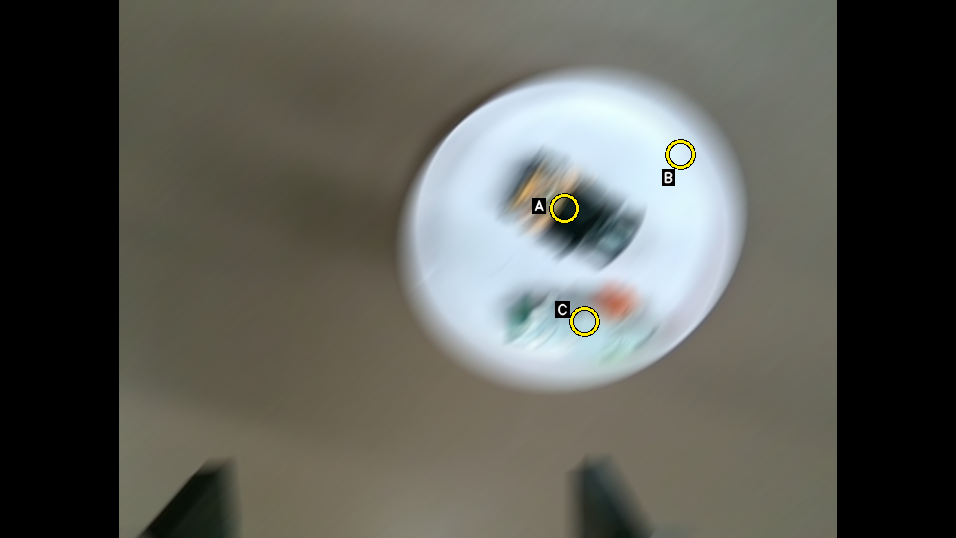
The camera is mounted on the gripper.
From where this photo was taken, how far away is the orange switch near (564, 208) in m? 0.306 m
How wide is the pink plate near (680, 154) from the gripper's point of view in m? 0.187 m
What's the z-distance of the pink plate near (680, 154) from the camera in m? 0.315 m
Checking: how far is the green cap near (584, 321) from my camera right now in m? 0.335 m
